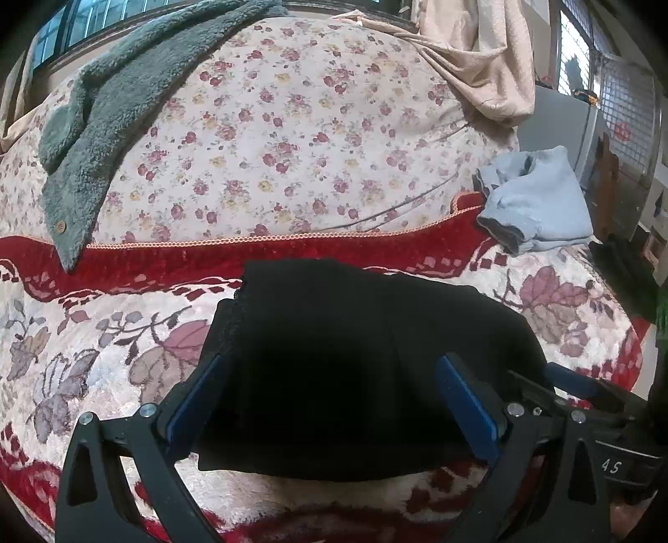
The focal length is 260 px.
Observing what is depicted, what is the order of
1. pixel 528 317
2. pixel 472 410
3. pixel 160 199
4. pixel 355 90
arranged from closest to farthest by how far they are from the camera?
pixel 472 410 < pixel 528 317 < pixel 160 199 < pixel 355 90

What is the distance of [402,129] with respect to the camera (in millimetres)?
503

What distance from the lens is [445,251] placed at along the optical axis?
1.576 feet

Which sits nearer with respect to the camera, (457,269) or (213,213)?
(213,213)

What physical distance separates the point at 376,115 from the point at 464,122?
0.270 metres

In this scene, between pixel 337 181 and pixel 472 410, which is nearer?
pixel 472 410

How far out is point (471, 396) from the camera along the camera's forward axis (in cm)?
7.2

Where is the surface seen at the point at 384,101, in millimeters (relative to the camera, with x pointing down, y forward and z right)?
(-395, 457, 116)

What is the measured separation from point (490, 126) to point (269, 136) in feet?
2.022

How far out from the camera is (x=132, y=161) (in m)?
0.348

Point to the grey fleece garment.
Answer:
[104, 117]

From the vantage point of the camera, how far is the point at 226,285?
36.2cm

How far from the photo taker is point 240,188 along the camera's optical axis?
0.411 m

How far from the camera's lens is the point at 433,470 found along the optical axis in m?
0.156

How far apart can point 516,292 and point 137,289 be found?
2.083ft

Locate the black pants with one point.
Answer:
[355,367]

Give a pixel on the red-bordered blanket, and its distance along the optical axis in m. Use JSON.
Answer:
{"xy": [125, 259], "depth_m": 0.355}

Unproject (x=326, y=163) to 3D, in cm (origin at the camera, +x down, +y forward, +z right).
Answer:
(-22.2, 45.2, -1.1)

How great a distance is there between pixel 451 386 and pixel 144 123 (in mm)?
595

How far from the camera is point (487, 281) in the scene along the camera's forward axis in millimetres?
408
